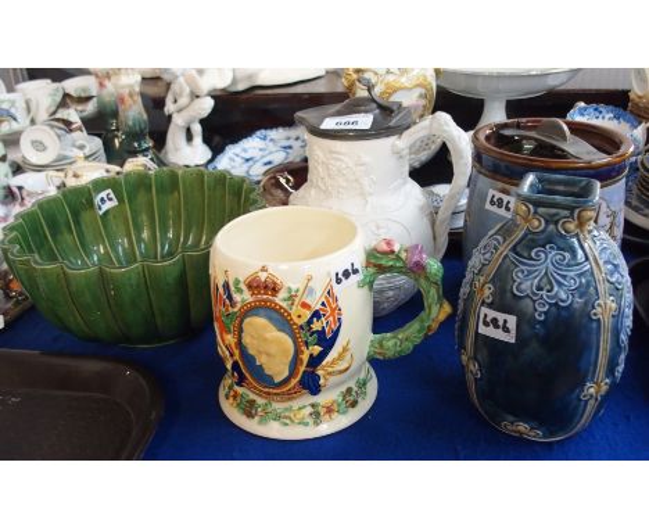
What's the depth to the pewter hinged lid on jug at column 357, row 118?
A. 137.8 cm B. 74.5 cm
B
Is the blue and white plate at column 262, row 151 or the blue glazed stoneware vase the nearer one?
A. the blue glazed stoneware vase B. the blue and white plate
A
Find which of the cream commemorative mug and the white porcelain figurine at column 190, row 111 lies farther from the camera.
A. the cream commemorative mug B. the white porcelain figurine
B
